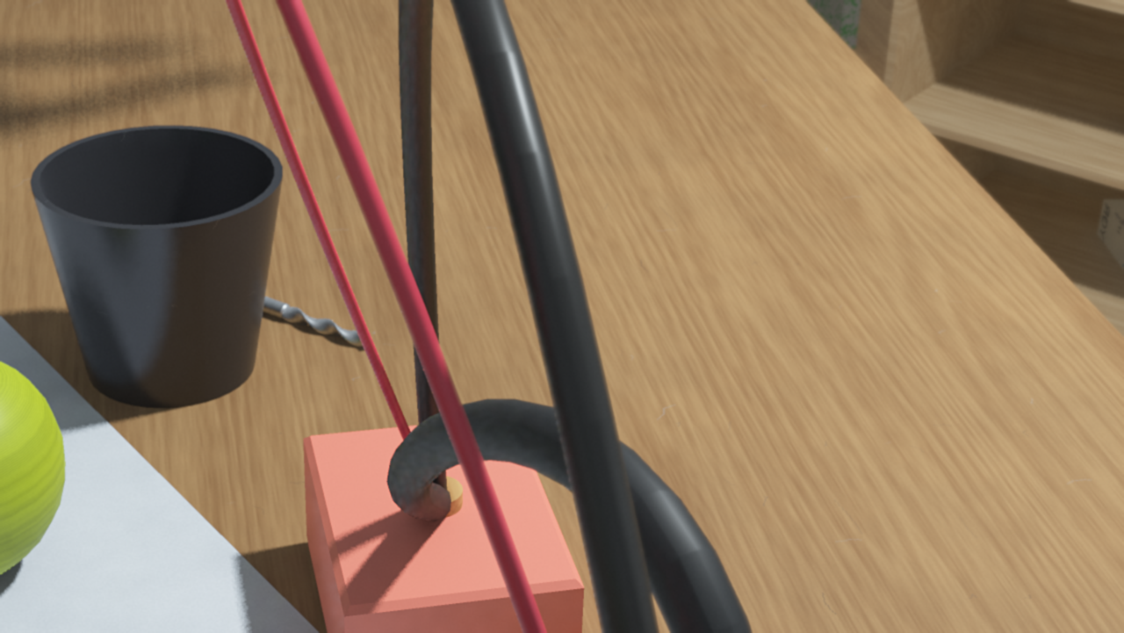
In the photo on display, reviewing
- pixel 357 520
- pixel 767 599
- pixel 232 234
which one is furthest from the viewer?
pixel 232 234

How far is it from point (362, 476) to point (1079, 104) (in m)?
1.386

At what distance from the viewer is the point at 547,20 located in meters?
1.049

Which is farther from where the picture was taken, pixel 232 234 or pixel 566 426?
pixel 232 234

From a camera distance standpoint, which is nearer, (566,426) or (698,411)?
(566,426)

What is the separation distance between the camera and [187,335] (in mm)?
669

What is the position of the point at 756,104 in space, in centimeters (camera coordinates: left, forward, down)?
(-9.7, 95.5, -10.5)

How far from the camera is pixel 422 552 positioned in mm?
546

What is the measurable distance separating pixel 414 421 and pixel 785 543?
143 mm

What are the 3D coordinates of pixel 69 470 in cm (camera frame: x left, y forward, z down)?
(16.6, 64.9, 5.2)

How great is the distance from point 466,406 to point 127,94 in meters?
0.635

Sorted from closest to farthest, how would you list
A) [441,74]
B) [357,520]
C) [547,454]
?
[547,454] < [357,520] < [441,74]

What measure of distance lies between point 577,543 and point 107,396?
0.187 meters

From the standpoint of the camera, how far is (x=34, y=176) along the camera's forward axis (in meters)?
0.671

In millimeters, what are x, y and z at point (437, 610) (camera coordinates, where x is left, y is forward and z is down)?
(34, 529, 81)

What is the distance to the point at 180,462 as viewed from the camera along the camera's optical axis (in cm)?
65.7

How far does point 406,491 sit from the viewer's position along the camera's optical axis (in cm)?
44.2

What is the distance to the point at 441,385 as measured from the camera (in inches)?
9.67

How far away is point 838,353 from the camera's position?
73.8 cm

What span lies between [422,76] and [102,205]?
320 mm

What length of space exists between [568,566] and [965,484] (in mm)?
182

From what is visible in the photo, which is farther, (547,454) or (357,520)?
(357,520)

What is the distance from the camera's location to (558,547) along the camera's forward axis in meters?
0.551
